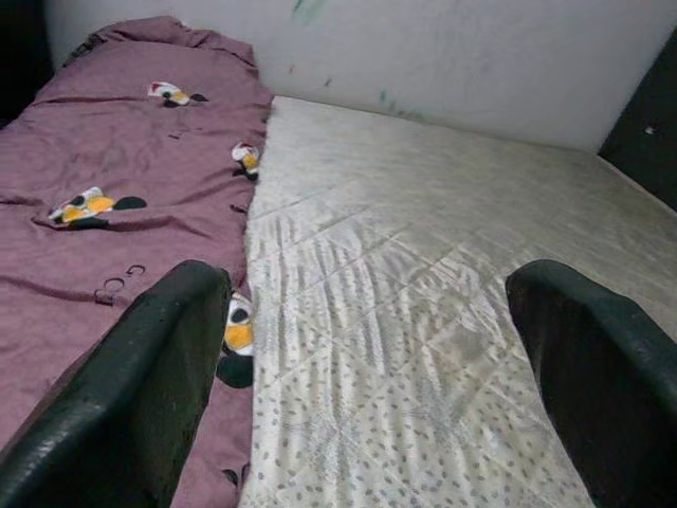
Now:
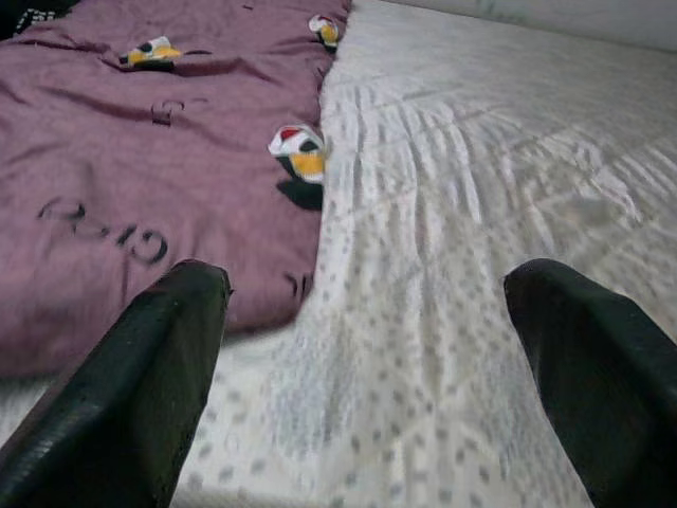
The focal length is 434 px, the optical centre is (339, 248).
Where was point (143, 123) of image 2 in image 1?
[86, 304]
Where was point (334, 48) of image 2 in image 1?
[256, 173]
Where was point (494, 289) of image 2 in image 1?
[393, 444]
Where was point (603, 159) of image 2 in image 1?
[480, 282]
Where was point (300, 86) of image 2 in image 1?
[228, 239]
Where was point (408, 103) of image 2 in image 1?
[323, 235]
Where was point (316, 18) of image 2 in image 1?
[238, 146]
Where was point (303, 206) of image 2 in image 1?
[237, 387]
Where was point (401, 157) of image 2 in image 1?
[318, 304]
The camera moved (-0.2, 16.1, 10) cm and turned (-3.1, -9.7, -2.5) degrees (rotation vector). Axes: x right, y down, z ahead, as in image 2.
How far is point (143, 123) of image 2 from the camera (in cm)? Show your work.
In image 1: (86, 304)
Lens distortion: small
Corrected for the turn = (86, 304) rotated by (3.1, 9.7, 2.5) degrees = (176, 268)
Disparity in y = 268 - 123 = 145 px
Pixels from centre = 268 - 248 = 20 px
Depth = (focal length * move down - pixels from centre * move ahead) / disparity = (434 * 16.1 - 20 * 10) / 145 = (6987.4 - 200) / 145 = 6787.4 / 145 = 46.8 cm
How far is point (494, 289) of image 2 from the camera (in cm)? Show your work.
In image 1: (393, 444)
Lens distortion: small
Corrected for the turn = (393, 444) rotated by (3.1, 9.7, 2.5) degrees = (459, 426)
Disparity in y = 426 - 289 = 137 px
Pixels from centre = 426 - 248 = 178 px
Depth = (focal length * move down - pixels from centre * move ahead) / disparity = (434 * 16.1 - 178 * 10) / 137 = (6987.4 - 1780) / 137 = 5207.4 / 137 = 38.0 cm
